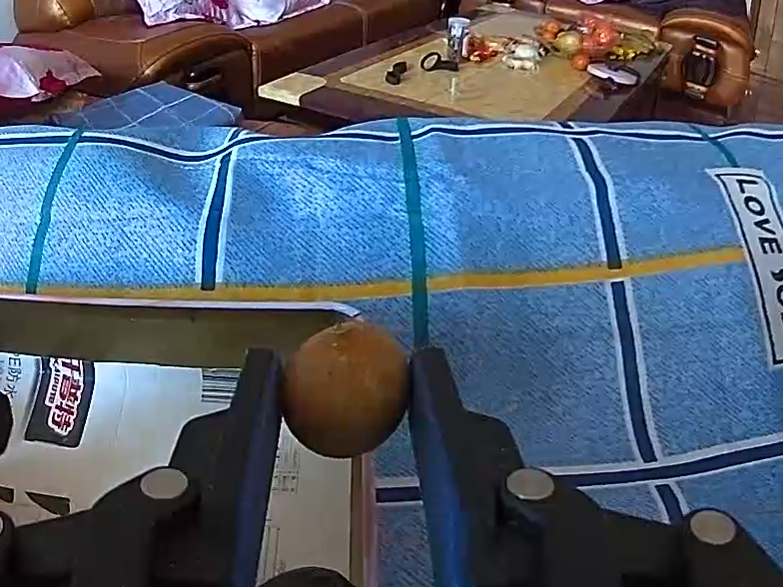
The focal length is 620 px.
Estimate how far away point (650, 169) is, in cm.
24.0
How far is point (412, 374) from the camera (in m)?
0.11
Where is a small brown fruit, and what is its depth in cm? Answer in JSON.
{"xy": [345, 391], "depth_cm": 10.9}
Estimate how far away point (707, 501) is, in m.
0.16
